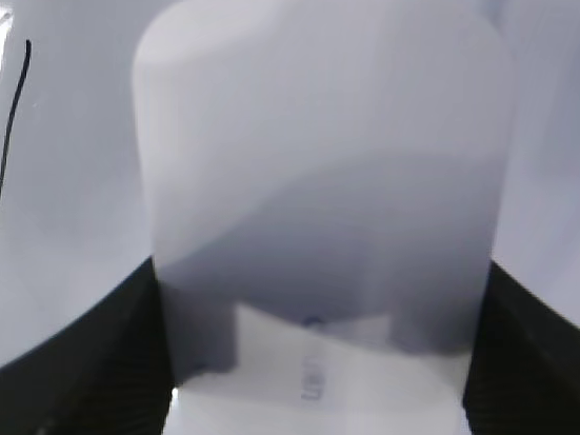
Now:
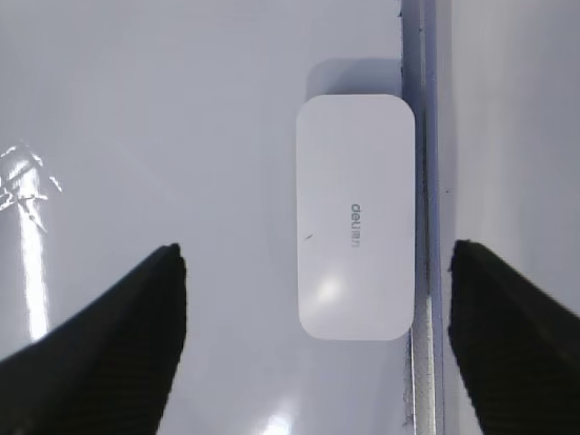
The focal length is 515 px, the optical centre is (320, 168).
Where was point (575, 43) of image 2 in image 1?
out of view
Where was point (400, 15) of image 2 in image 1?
out of view
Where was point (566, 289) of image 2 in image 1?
out of view
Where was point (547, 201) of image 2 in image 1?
out of view
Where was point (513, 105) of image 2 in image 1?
out of view
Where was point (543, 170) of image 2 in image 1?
out of view
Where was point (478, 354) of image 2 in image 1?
on the gripper
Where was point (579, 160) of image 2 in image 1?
out of view
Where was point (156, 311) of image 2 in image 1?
on the gripper
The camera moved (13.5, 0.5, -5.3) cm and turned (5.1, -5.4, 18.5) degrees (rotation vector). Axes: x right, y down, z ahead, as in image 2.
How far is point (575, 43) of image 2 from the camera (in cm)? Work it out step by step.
Match in image 1: out of view, so can't triangulate
Depth by eye ≈ 29.1 cm
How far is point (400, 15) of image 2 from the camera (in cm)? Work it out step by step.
Match in image 1: out of view, so can't triangulate
Depth by eye ≈ 29.1 cm
